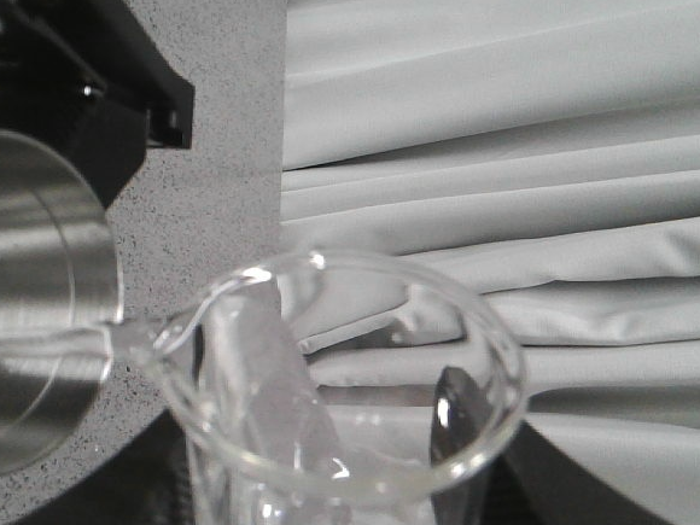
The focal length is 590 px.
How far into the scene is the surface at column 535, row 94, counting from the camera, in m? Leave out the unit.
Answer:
0.543
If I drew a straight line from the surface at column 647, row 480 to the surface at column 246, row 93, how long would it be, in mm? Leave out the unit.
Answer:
455
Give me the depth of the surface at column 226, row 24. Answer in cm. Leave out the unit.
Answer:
51.0
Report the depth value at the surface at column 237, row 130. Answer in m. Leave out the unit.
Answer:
0.516
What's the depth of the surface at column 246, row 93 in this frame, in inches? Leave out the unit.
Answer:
21.2
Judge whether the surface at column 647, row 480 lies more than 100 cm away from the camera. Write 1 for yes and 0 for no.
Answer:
0
